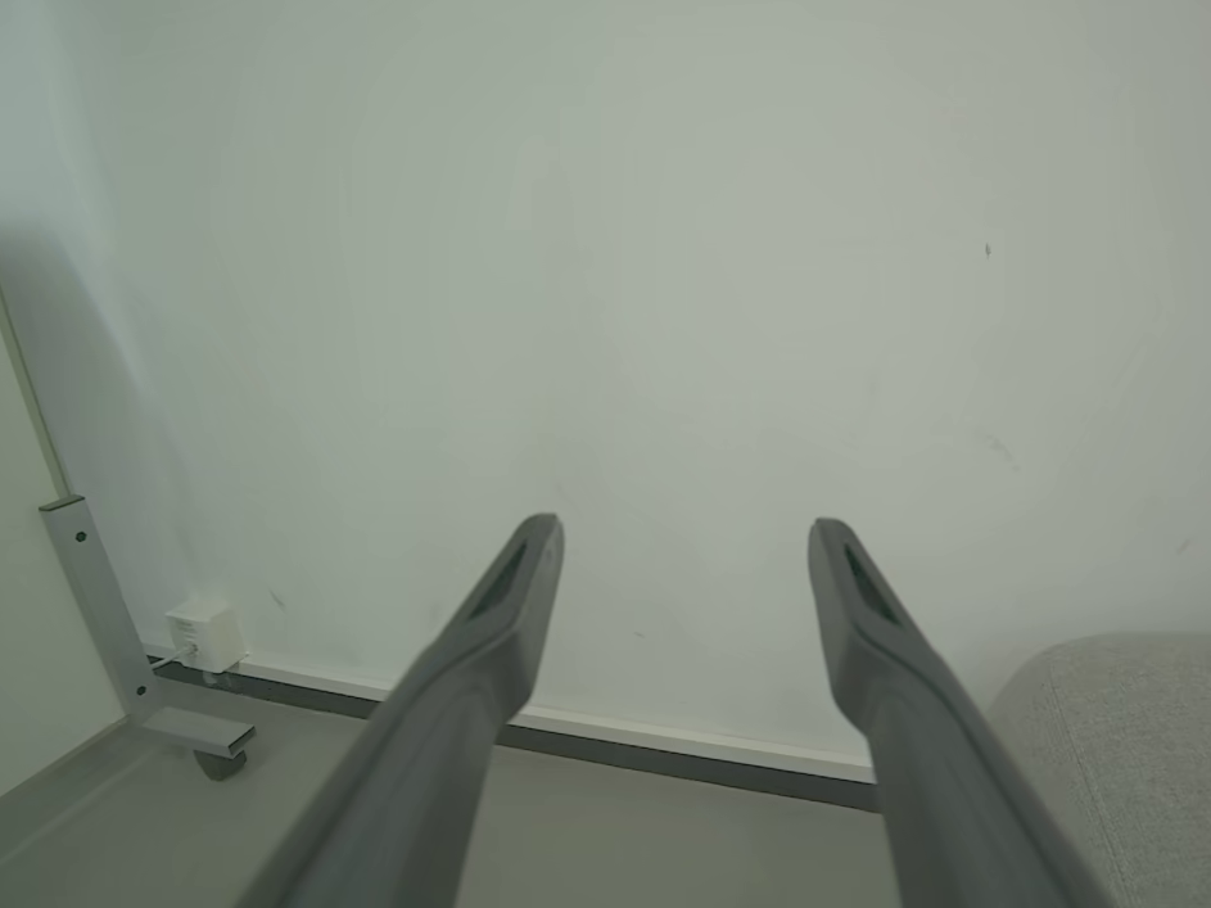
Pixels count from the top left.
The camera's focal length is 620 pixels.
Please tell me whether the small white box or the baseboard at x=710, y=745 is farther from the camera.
the small white box
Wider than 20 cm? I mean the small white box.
no
